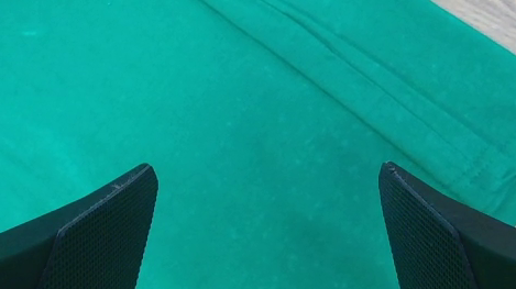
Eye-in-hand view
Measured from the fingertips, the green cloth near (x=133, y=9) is 7 inches away.
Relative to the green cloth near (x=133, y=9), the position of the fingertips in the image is lower.
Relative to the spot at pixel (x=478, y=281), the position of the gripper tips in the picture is higher.
